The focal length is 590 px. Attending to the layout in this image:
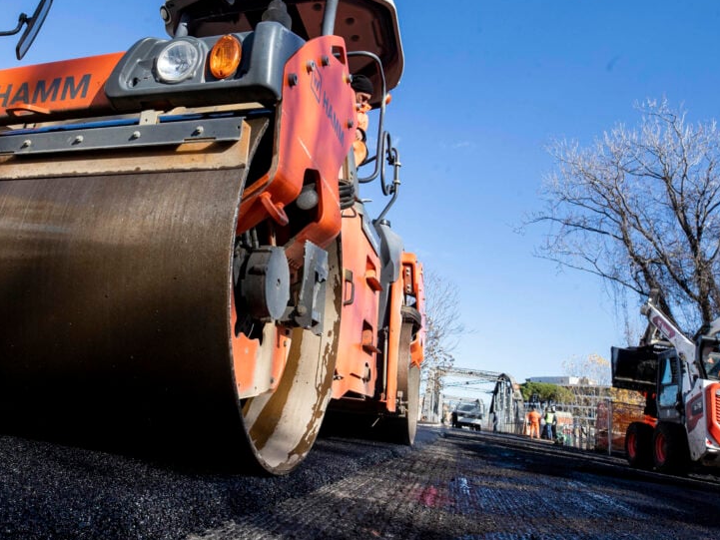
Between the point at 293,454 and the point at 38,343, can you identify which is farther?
the point at 293,454

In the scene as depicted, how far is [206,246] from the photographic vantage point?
1353 mm

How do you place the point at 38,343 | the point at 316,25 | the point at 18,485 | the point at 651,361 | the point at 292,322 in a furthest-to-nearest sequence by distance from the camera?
the point at 651,361
the point at 316,25
the point at 292,322
the point at 38,343
the point at 18,485

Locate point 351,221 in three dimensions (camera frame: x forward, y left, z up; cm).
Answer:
(315, 6, 27)

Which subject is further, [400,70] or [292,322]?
[400,70]

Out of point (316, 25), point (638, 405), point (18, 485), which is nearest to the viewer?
point (18, 485)

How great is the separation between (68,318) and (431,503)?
5.05 ft

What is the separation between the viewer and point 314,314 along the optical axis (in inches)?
84.7

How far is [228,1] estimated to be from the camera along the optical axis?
1.72m

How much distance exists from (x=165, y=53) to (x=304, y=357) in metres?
1.49

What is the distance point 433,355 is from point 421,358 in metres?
26.5

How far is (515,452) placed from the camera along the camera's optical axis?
8.97 meters

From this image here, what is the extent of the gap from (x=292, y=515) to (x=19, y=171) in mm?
1231

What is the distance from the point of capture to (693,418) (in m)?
8.79

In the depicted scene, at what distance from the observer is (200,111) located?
1711 millimetres

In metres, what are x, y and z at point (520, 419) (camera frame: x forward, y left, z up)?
(39.04, -9.58, -9.10)

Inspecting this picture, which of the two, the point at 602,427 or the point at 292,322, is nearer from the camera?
the point at 292,322

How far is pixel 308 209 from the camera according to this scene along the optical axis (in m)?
2.13

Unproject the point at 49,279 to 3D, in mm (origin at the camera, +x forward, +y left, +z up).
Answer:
(1422, 802, -28)

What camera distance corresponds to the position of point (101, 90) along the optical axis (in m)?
1.75

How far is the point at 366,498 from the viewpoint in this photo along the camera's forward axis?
2.14m

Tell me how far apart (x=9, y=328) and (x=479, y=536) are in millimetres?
1432

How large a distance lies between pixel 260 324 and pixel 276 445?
55 centimetres
